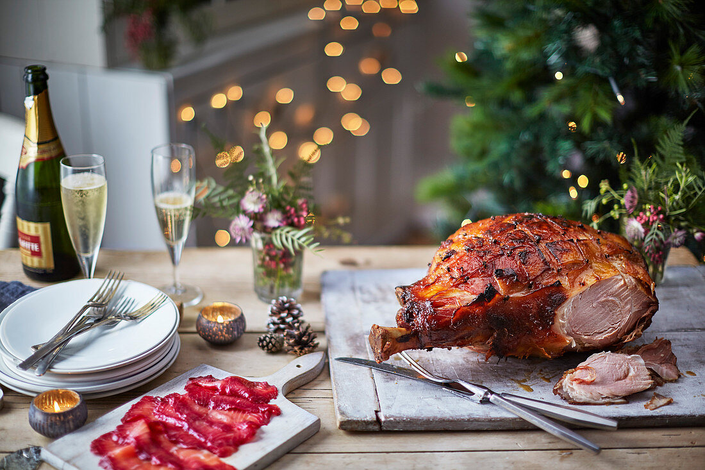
<question>Please tell me how long the carving knife is. Give it in centimetres. A rough figure will do.</question>
<answer>31 cm, roughly.</answer>
<question>Work out how long the champagne bottle is. Give it in centimetres. A rough figure will do.</question>
<answer>It measures roughly 29 cm.</answer>
<question>Ignore everything else; how wide is the roasted ham joint? Give it in centimetres. A rough figure will do.</question>
<answer>Around 17 cm across.</answer>
<question>How far off is the champagne flute at pixel (175, 208) from whoever took this picture? Give it in centimetres. A rough figure will do.</question>
<answer>Around 114 cm.</answer>
<question>Length of the roasted ham joint (longest side)? Give it in centimetres. A rough figure will do.</question>
<answer>Around 33 cm long.</answer>
<question>Before I go further, how long is the flower bouquet at pixel (267, 215)? Give it in centimetres. A rough figure will do.</question>
<answer>Estimated 25 cm.</answer>
<question>From this vantage point, how far off is the champagne bottle? Give it in centimetres. A rough figure will do.</question>
<answer>That's 118 cm.</answer>
